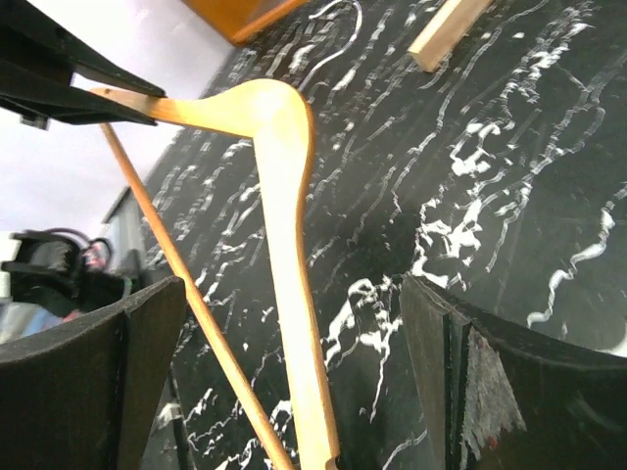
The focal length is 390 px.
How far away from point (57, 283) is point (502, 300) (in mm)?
473

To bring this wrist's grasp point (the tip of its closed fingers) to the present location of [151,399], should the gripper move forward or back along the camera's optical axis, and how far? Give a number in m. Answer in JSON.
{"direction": "back", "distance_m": 0.035}

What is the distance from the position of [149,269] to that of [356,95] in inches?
14.44

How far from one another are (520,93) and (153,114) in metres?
0.275

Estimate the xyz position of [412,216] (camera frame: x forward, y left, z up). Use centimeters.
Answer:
(27.3, -7.0, 1.5)

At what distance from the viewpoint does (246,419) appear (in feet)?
0.979

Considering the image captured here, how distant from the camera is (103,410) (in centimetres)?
8.7

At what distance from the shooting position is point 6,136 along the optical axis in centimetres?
64.1

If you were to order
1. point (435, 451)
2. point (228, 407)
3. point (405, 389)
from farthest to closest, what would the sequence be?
point (228, 407), point (405, 389), point (435, 451)

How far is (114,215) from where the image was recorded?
2.518 ft

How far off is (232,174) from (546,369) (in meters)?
0.459

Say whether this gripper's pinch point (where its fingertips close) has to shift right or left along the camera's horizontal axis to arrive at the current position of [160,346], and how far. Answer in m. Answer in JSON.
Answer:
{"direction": "left", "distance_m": 0.040}

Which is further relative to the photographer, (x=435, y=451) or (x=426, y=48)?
(x=426, y=48)

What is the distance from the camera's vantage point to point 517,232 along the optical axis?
218mm

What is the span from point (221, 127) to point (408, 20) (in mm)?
232

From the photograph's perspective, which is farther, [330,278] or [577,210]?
[330,278]

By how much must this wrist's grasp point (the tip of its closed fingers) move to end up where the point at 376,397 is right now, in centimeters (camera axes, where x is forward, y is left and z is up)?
(8.4, -4.6, -8.0)

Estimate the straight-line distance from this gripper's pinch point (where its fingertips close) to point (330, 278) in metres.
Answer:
0.153

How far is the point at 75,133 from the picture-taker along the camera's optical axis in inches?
26.82

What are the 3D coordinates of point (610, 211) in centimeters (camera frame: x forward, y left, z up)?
(19.1, -14.9, 1.3)

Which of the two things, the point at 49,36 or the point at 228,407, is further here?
the point at 228,407

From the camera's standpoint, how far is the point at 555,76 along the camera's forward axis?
24.2 centimetres

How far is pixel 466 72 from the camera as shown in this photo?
0.294 meters

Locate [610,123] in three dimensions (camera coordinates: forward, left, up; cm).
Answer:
(20.9, -16.2, 6.3)

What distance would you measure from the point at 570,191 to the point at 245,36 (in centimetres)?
55.9

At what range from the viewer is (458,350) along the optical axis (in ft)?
0.315

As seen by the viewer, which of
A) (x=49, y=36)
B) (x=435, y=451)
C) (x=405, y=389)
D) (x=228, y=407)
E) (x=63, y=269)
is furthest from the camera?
(x=63, y=269)
